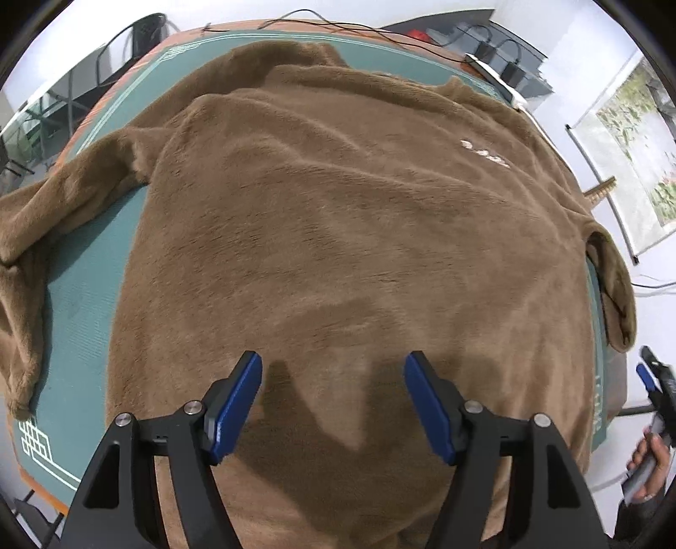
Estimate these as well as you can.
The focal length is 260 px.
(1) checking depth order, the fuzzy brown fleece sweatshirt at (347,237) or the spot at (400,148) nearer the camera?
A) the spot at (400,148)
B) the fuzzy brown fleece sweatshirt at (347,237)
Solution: B
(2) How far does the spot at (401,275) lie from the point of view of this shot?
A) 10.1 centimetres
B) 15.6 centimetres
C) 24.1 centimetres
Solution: B
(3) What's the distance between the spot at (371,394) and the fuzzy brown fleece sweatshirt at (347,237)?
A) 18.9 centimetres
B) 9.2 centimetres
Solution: B
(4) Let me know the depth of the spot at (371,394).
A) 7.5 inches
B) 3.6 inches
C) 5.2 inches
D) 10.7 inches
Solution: C
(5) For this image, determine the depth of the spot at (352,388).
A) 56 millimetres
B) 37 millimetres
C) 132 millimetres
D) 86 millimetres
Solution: C
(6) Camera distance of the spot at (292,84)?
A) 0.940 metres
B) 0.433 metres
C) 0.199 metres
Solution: C
